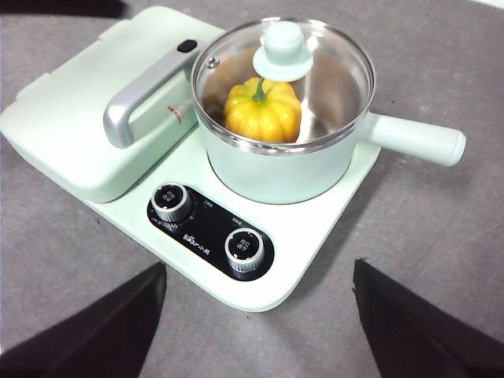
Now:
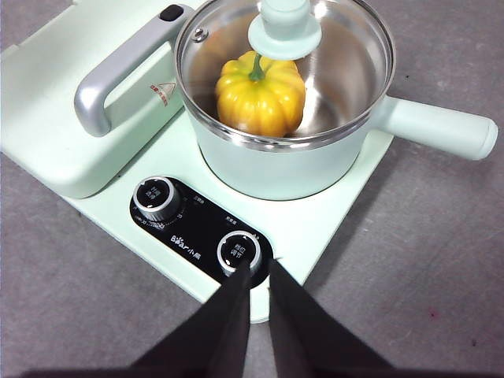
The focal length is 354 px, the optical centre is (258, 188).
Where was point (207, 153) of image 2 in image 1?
[216, 163]
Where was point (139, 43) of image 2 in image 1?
[160, 70]
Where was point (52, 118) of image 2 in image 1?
[81, 133]
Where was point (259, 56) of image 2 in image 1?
[262, 80]
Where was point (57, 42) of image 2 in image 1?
[85, 71]
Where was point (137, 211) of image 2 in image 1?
[153, 213]
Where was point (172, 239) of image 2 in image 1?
[184, 237]
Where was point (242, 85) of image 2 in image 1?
[247, 105]
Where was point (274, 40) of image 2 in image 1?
[274, 65]
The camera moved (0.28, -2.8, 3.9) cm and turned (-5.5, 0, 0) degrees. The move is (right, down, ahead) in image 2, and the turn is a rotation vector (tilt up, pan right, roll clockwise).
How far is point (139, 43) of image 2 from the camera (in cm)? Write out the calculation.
Match in image 1: (160, 70)
Lens distortion: small
Corrected for the turn = (160, 70) rotated by (5.5, 0, 0) degrees = (156, 31)
Shift in x = 156 − 139 = 17 px
Pixels from centre = 156 − 258 = -102 px
Depth = (focal length × move right − pixels from centre × move ahead) ÷ shift = (354 × 0.28 − (-102) × 3.9) ÷ 17 = (99.12 − (-397.8)) ÷ 17 = 496.92 ÷ 17 = 29.2 cm
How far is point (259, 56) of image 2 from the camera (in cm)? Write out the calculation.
Match in image 1: (262, 80)
Lens distortion: small
Corrected for the turn = (262, 80) rotated by (5.5, 0, 0) degrees = (262, 42)
Shift in y = 42 − 56 = -14 px
Pixels from centre = 42 − 188 = -146 px
Depth = (focal length × move down − pixels from centre × move ahead) ÷ shift = (354 × (-2.8) − (-146) × 3.9) ÷ (-14) = (-991.2 − (-569.4)) ÷ (-14) = -421.8 ÷ (-14) = 30.1 cm
